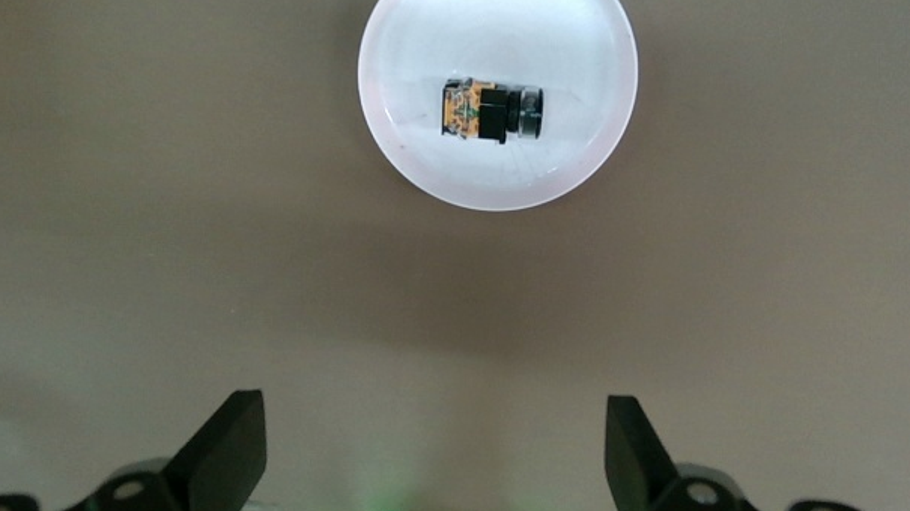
<question>What's the along-axis gap between the gripper tips and the plate at <429, 14>? Give it in centimetres. Use a full sentence.</question>
<answer>Projected onto the approach axis, the distance from the fingertips to the plate at <429, 14> comes to 23.7 cm.</answer>
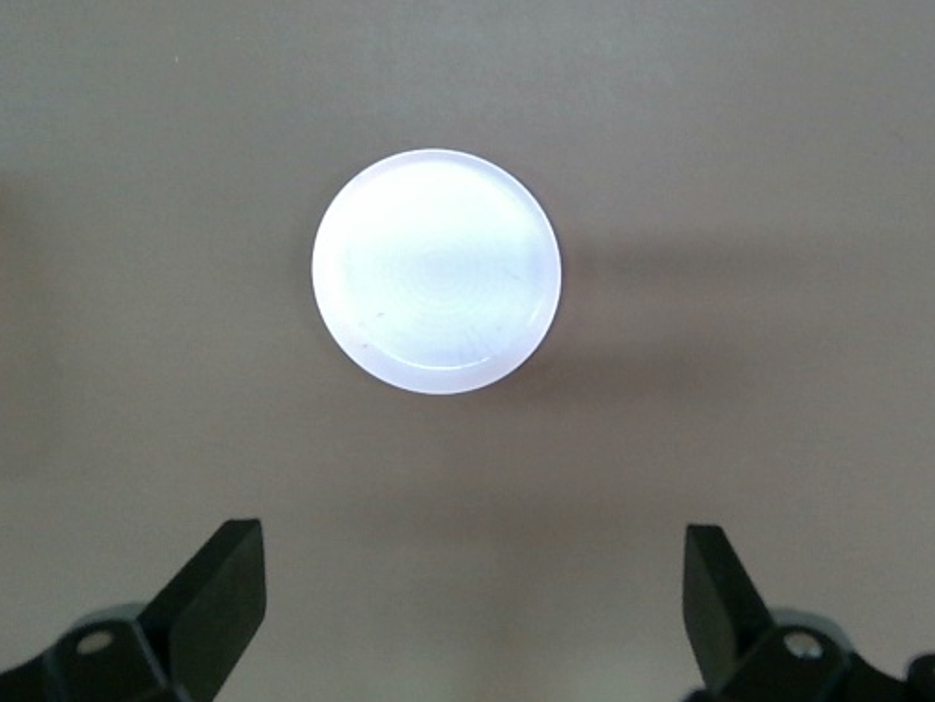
<question>What's the along-axis gap between the gripper tips and the white plate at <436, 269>? Give it in centimetres. Use a full sentence.</question>
<answer>Projected onto the approach axis, the distance from the fingertips to the white plate comes to 38.9 cm.</answer>
